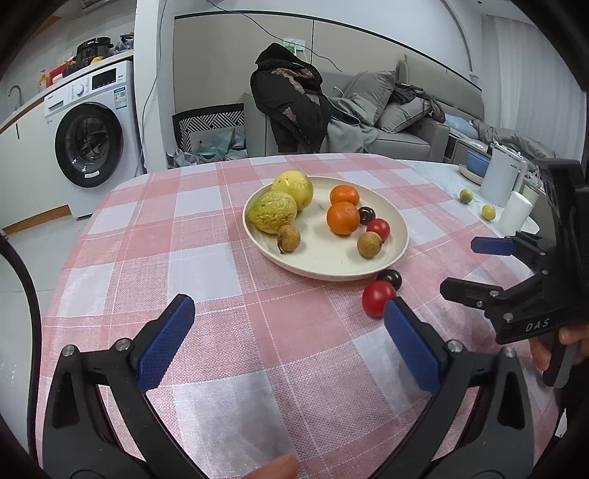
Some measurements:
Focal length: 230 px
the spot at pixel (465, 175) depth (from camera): 78.0 cm
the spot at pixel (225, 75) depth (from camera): 132.3 cm
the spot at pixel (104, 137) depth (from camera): 86.7 cm
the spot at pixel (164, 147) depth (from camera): 107.5 cm
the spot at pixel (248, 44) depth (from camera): 121.6 cm
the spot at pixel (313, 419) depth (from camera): 11.5 cm
